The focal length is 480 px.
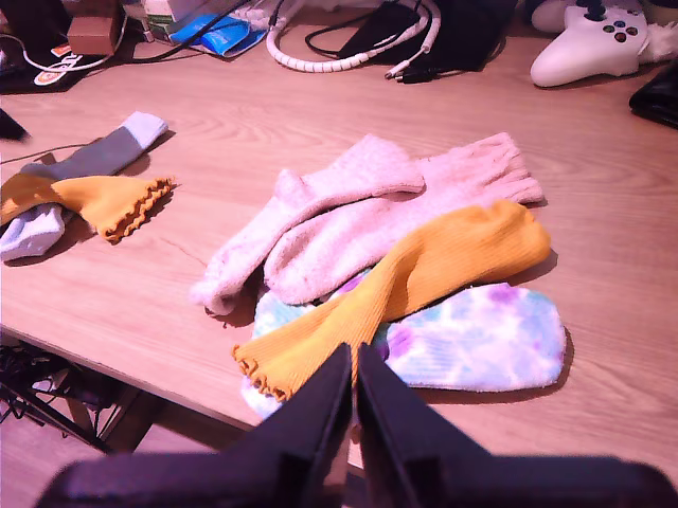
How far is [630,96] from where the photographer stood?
0.46m

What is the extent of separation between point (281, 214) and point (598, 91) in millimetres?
333

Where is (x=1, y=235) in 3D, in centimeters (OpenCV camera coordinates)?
(-30.1, -1.9, 41.9)

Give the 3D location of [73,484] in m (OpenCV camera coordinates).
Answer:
(-0.030, 0.025, 0.053)

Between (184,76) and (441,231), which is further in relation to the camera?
(184,76)

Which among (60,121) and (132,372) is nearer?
(132,372)

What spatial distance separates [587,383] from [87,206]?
42.6 centimetres

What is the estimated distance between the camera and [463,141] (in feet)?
1.48

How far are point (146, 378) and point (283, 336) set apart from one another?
0.10 metres

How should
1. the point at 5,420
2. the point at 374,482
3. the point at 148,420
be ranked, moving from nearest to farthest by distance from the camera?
the point at 374,482, the point at 148,420, the point at 5,420

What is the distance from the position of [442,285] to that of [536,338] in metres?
0.07

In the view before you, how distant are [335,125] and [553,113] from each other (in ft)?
0.70

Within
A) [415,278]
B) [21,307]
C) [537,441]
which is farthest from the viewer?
[21,307]

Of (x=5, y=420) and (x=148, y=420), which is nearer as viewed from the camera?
(x=148, y=420)

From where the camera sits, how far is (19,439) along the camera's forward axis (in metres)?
1.25

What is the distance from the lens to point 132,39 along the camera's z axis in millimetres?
744

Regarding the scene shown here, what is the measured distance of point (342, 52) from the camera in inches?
23.68

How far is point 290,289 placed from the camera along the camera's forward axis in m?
0.33

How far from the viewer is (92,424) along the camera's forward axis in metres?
1.03

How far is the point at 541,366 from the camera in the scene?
26.9 centimetres

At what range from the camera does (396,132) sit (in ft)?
1.57

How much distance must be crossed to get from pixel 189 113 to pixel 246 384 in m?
0.39

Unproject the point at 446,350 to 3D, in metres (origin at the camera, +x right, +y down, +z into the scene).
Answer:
(0.058, 0.055, 0.278)
